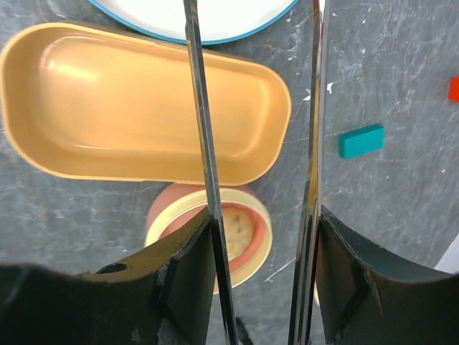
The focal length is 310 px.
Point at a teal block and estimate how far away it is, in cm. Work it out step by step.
Location: (361, 140)
Opposite edges: (358, 129), (365, 153)
Span in the image = sqrt((365 - 358)**2 + (153 - 129)**2) = 25 px
Real span ~ 2.7 cm
Depth = focal length * real span / span in the image = 310 * 2.7 / 25 = 33.5 cm
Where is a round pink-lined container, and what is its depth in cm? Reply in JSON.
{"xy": [179, 201], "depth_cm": 25.3}
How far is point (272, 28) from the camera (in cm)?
25.8
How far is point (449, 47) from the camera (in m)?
0.330
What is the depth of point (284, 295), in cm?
43.5
